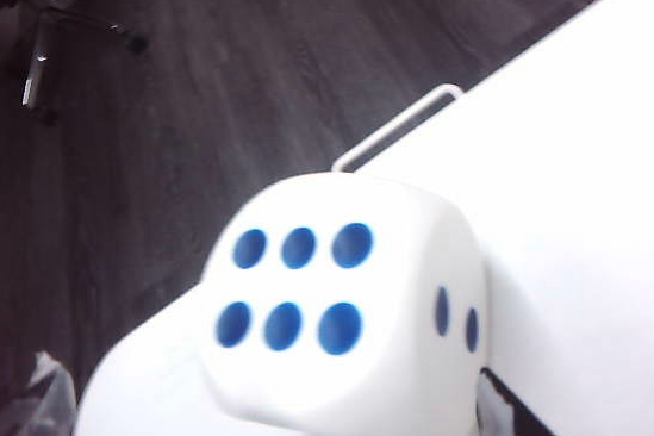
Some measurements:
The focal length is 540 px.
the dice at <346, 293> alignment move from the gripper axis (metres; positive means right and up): [0.015, -0.037]
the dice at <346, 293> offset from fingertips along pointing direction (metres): 0.057
